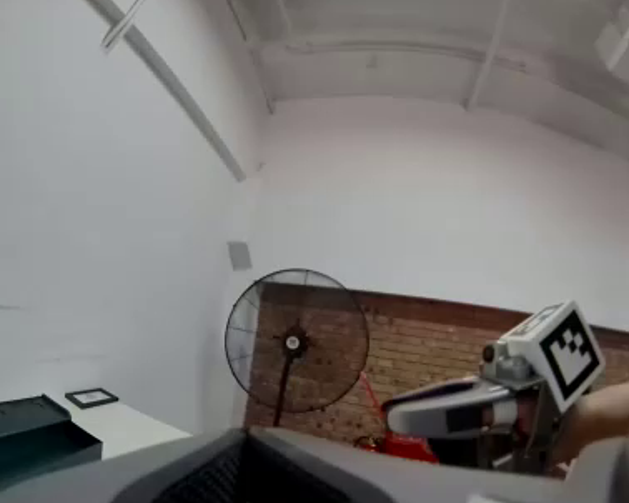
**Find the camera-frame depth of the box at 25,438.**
0.6 feet

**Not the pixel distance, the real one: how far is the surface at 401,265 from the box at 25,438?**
6.3 feet

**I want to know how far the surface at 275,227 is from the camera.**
6.2 feet

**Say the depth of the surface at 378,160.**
6.7 feet

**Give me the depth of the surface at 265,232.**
6.1 feet

